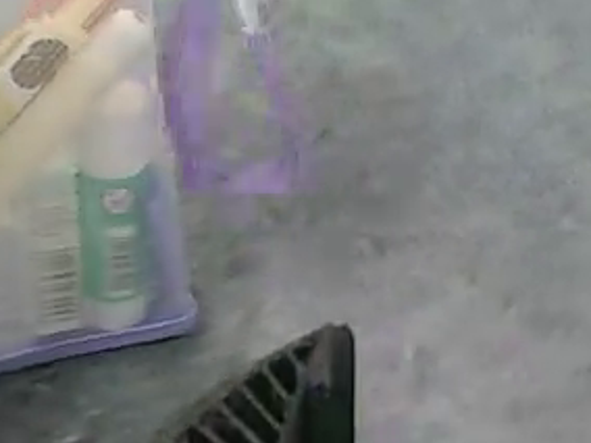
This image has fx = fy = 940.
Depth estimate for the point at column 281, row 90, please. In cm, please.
The point at column 281, row 90 sits about 38.8 centimetres away.
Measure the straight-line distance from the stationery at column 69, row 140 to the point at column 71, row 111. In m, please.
Roughly 0.010 metres in a straight line.
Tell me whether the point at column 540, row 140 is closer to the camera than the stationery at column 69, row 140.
no
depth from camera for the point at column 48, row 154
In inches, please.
It's roughly 9.6 inches from the lens.
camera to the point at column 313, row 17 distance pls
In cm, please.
It's 41.6 centimetres away.
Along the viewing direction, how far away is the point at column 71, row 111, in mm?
Close to 235 millimetres.
